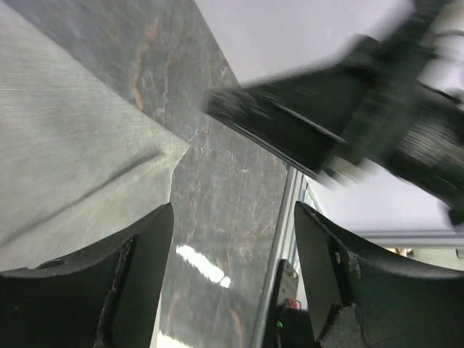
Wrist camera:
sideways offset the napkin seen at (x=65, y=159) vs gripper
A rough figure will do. Just about 0.12 m to the left.
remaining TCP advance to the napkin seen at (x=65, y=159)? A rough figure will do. 0.05 m forward.
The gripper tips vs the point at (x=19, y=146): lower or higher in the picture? The gripper tips are lower in the picture.
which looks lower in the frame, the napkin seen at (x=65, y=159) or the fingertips The fingertips are lower in the frame.
